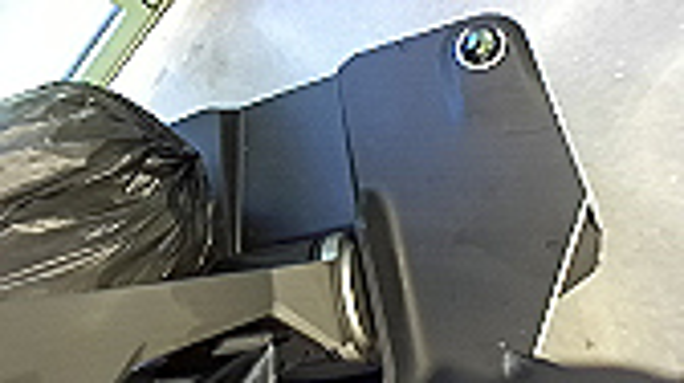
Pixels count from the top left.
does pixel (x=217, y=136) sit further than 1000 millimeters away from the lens No
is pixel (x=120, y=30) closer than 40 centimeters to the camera No
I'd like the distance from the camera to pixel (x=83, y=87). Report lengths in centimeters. Close to 34 centimeters.
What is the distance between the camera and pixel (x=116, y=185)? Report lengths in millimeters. The camera is 308 millimeters from pixel (x=116, y=185).
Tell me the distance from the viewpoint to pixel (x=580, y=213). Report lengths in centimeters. 36 centimeters.
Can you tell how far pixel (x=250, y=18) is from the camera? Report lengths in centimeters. Approximately 91 centimeters.
